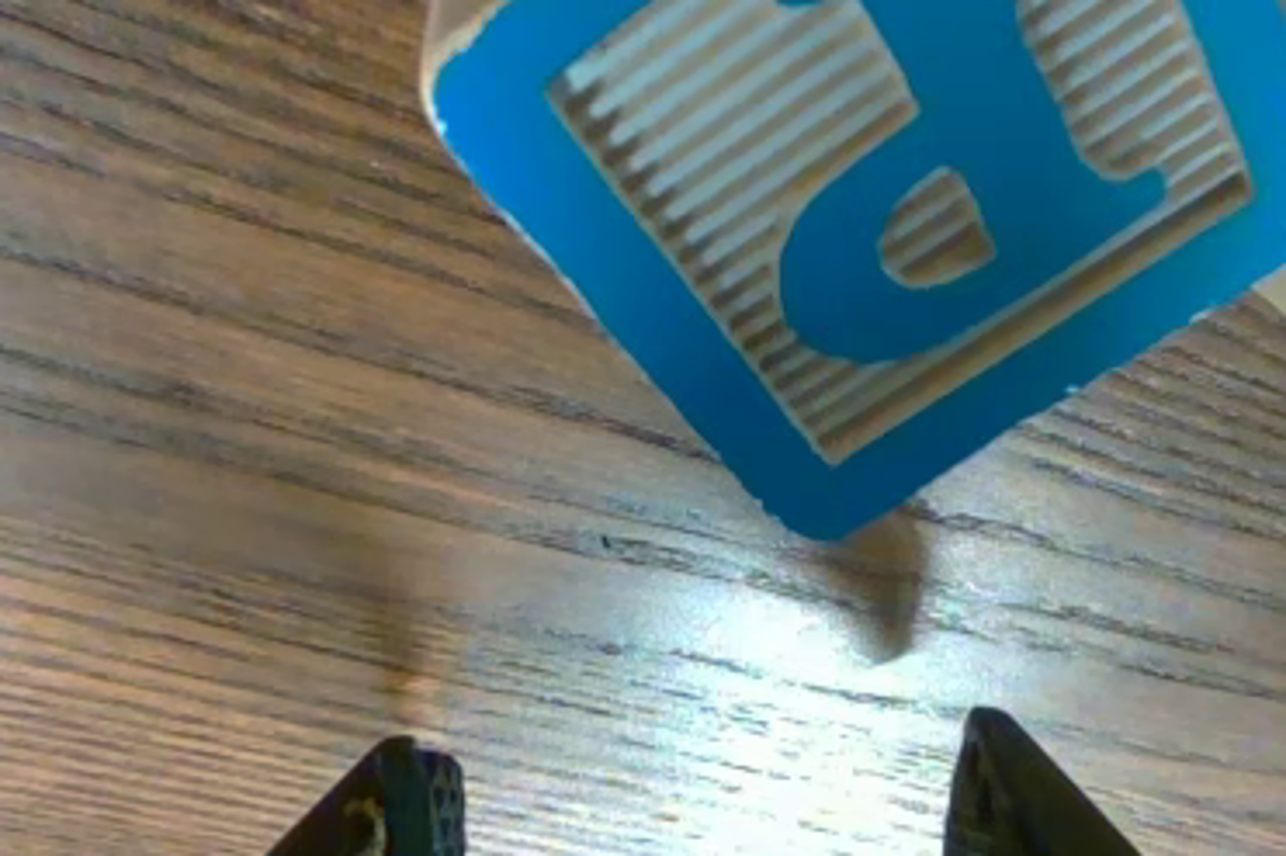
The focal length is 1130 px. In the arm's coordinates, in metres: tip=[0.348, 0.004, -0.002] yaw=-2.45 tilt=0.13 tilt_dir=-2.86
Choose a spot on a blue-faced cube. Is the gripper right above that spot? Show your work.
Blue-faced cube: pixel (864, 84)
Going straight down, the gripper lands at: (639, 717)
Error right in the picture ≈ 0.006 m
Error up in the picture ≈ 0.065 m
Picture right, in the arm's axes = (cos(yaw), sin(yaw)) = (cos(-2.45), sin(-2.45)) = (-0.770, -0.638)
Picture up, in the arm's axes = (-sin(yaw), cos(yaw)) = (0.638, -0.770)
Move = error right × picture right + error up × picture up = 0.006 × (-0.770, -0.638) + 0.065 × (0.638, -0.770) = (0.037, -0.054) m
Goal = tip + move = (0.348, 0.004) + (0.037, -0.054) = (0.385, -0.050) m
Distance to move = √(0.037² + (-0.054)²) = 0.065 m
Lined up (within 0.02 m)? 0.065 ≥ 0.02, so no
